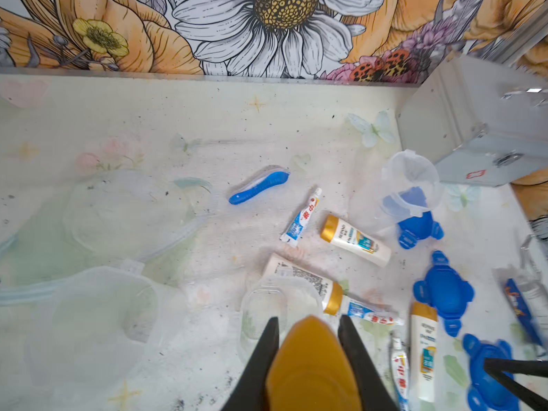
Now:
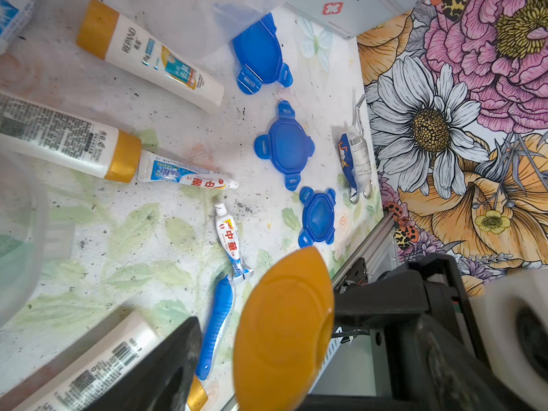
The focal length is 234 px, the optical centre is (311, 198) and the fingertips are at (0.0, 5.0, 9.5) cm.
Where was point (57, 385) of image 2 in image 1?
out of view
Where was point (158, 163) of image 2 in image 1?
[351, 304]
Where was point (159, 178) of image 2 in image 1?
[352, 314]
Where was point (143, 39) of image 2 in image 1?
[348, 229]
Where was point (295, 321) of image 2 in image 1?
out of view
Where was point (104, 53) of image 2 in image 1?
[330, 240]
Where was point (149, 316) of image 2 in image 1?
out of view
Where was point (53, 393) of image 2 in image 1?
out of view
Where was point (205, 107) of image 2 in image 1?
[378, 263]
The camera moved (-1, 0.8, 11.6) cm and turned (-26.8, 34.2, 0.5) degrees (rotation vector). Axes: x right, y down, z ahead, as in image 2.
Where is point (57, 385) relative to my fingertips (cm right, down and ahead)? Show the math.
Match in image 1: out of view, so can't triangulate
Estimated depth ≈ 17.5 cm
Right of the camera ≈ -19.0 cm
Down from the camera ≈ 13.2 cm
Offset = (right, down, depth) − fingertips = (-19.0, 13.2, 17.5) − (0.0, 5.0, 9.5) = (-19.0, 8.2, 8.0) cm
Would closing now pinch that exact spot? no
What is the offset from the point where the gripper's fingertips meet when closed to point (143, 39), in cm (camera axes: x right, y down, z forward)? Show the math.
Match in image 1: (348, 229)
Lens distortion: small, but non-square pixels can throw off triangulation
Estimated depth ≈ 20.8 cm
Right of the camera ≈ -14.9 cm
Down from the camera ≈ -13.3 cm
Offset = (right, down, depth) − fingertips = (-14.9, -13.3, 20.8) − (0.0, 5.0, 9.5) = (-14.9, -18.3, 11.3) cm
Would closing now pinch that exact spot? no
